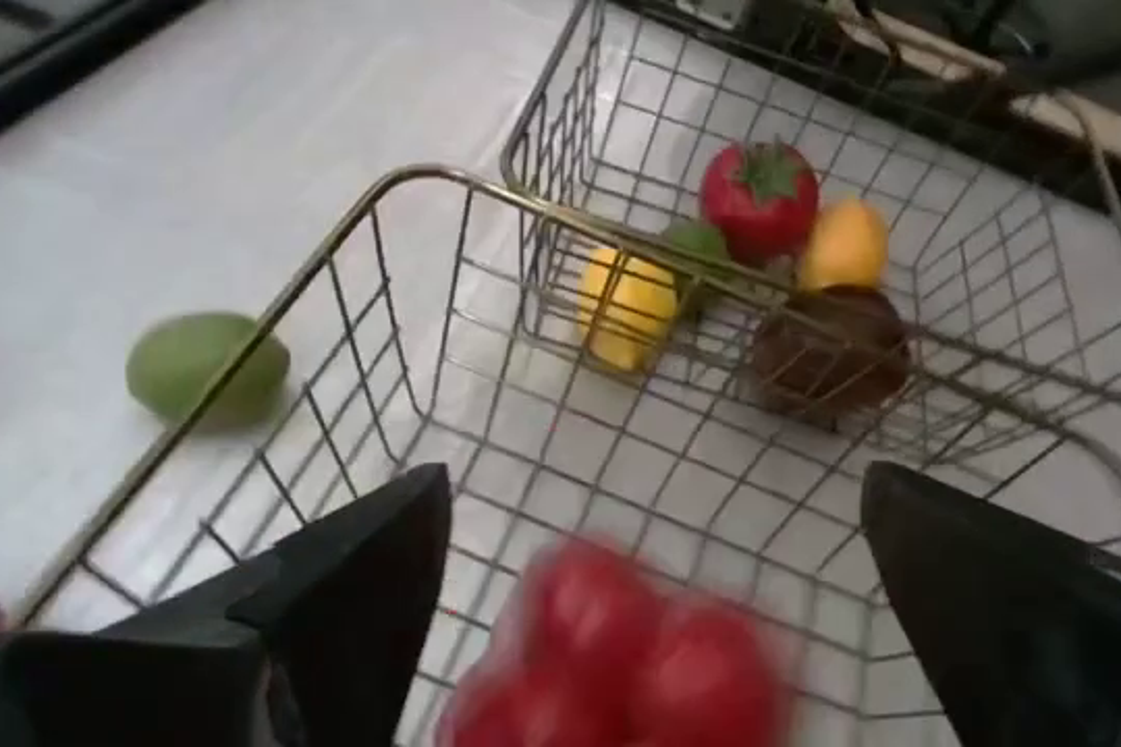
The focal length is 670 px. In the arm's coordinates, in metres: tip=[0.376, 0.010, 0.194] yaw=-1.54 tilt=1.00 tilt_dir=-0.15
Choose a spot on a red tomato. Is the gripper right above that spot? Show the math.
Red tomato: at (758, 185)
Where the gripper would land: (495, 708)
Offset right in the image ≈ 0.104 m
Offset up in the image ≈ 0.237 m
Image right, in the arm's axes = (cos(yaw), sin(yaw)) = (cos(-1.54), sin(-1.54)) = (0.031, -1.000)
Image up, in the arm's axes = (-sin(yaw), cos(yaw)) = (1.000, 0.031)
Move = offset right × image right + offset up × image up = 0.104 × (0.031, -1.000) + 0.237 × (1.000, 0.031) = (0.240, -0.097) m
Goal = tip + move = (0.376, 0.010) + (0.240, -0.097) = (0.616, -0.087) m
Distance to move = √(0.240² + (-0.097)²) = 0.259 m
Lined up (within 0.02 m)? 0.259 ≥ 0.02, so no
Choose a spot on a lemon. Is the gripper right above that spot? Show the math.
Lemon: at (845, 256)
Where the gripper would land: (495, 708)
Offset right in the image ≈ 0.158 m
Offset up in the image ≈ 0.211 m
Image right, in the arm's axes = (cos(yaw), sin(yaw)) = (cos(-1.54), sin(-1.54)) = (0.031, -1.000)
Image up, in the arm's axes = (-sin(yaw), cos(yaw)) = (1.000, 0.031)
Move = offset right × image right + offset up × image up = 0.158 × (0.031, -1.000) + 0.211 × (1.000, 0.031) = (0.216, -0.151) m
Goal = tip + move = (0.376, 0.010) + (0.216, -0.151) = (0.592, -0.141) m
Distance to move = √(0.216² + (-0.151)²) = 0.264 m
Lined up (within 0.02 m)? 0.264 ≥ 0.02, so no
